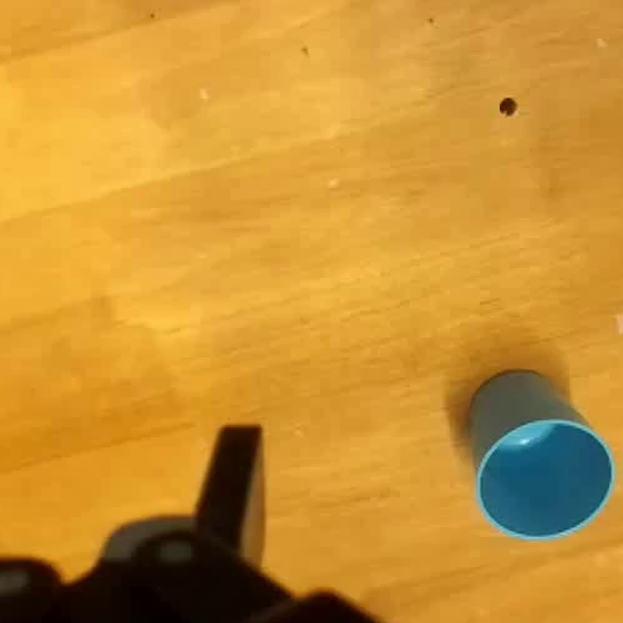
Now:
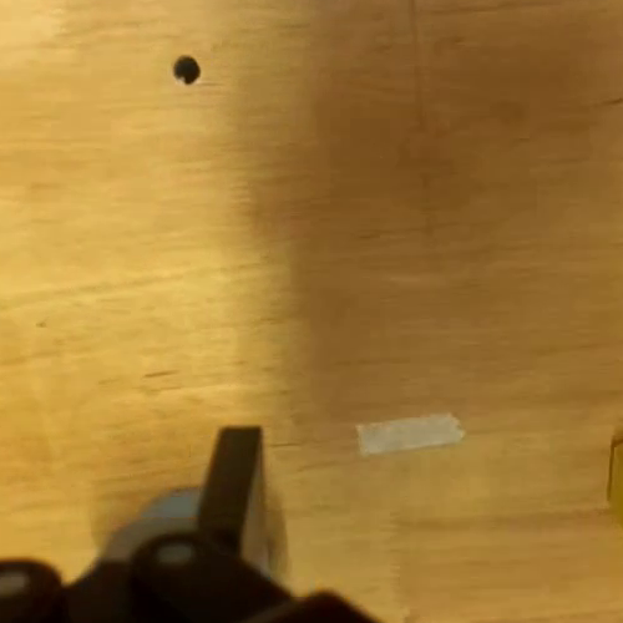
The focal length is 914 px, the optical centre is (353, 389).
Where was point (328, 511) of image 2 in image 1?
[599, 372]
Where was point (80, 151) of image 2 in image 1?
[438, 168]
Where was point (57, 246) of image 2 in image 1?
[424, 230]
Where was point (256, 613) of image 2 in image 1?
on the gripper
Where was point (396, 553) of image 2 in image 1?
out of view
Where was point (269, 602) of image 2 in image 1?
on the gripper
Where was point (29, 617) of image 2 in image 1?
on the gripper
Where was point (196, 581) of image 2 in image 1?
on the gripper
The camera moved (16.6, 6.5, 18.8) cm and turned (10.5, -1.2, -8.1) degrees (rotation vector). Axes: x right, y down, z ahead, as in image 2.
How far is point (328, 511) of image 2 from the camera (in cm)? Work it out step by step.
Match in image 1: (599, 372)
Lens distortion: small
With the camera's turn undone = (599, 372) rotated by (-10.5, 1.2, 8.1) degrees = (612, 578)
Disparity in x = 612 − 328 = 284 px
Pixels from centre = 612 − 353 = 259 px
Depth = (focal length × move right − pixels from centre × move ahead) ÷ disparity = (914 × 16.6 − 259 × 18.8) ÷ 284 = (15172.4 − 4869.2) ÷ 284 = 10303.2 ÷ 284 = 36.3 cm
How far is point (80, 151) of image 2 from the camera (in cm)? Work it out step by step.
Match in image 1: (438, 168)
Lens distortion: small
With the camera's turn undone = (438, 168) rotated by (-10.5, 1.2, 8.1) degrees = (473, 354)
Disparity in x = 473 − 80 = 393 px
Pixels from centre = 473 − 353 = 120 px
Depth = (focal length × move right − pixels from centre × move ahead) ÷ disparity = (914 × 16.6 − 120 × 18.8) ÷ 393 = (15172.4 − 2256) ÷ 393 = 12916.4 ÷ 393 = 32.9 cm
